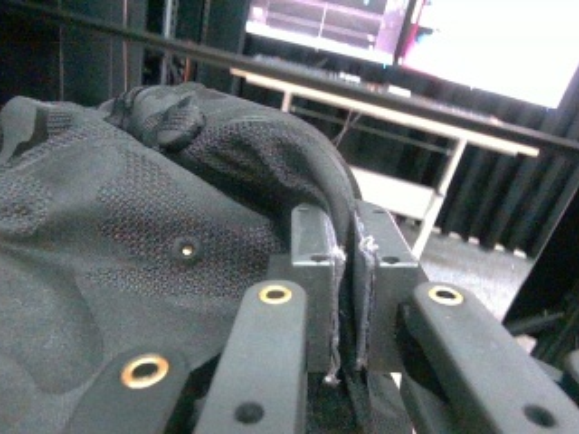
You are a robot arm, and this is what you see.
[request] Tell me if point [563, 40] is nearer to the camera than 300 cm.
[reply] Yes
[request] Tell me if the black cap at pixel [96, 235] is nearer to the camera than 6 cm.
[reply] No
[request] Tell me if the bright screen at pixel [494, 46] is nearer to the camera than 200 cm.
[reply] Yes
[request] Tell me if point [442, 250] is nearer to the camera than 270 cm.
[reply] Yes
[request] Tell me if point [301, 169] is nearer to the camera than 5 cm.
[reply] No
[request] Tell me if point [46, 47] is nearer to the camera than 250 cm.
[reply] Yes
